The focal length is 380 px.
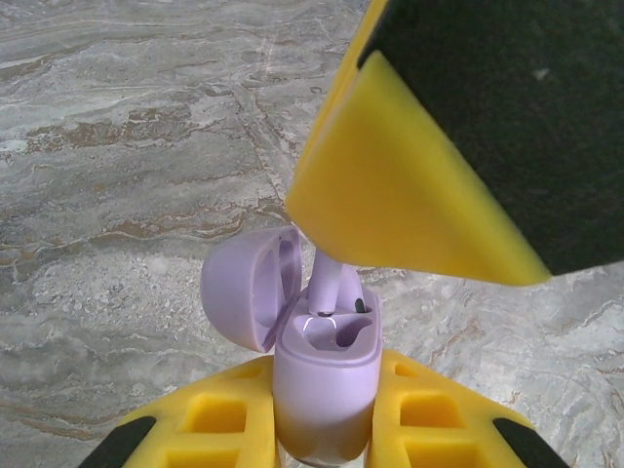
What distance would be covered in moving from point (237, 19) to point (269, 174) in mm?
251

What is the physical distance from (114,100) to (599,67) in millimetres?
349

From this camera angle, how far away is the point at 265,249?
74 mm

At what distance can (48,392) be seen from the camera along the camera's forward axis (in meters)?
0.181

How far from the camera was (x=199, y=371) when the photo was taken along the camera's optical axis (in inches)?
8.09

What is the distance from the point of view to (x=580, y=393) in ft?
0.869

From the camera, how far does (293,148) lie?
1.098 feet

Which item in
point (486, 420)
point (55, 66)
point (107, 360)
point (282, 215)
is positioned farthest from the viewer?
point (55, 66)

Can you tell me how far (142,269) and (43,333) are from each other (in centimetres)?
5.9

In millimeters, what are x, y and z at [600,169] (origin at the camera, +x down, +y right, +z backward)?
(-5, 25, -32)

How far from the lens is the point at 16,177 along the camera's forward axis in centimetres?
24.4

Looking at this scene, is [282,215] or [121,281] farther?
[282,215]

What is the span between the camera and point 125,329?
208mm

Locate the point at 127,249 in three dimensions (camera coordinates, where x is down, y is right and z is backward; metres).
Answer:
(0.009, -0.114, -0.236)

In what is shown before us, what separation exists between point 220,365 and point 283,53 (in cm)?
35.2

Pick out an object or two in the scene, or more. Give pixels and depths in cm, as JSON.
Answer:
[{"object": "lilac charging case", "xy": [328, 371], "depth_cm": 6.1}]

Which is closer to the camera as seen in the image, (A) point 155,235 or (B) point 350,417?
(B) point 350,417

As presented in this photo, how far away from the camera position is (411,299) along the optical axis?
272 millimetres
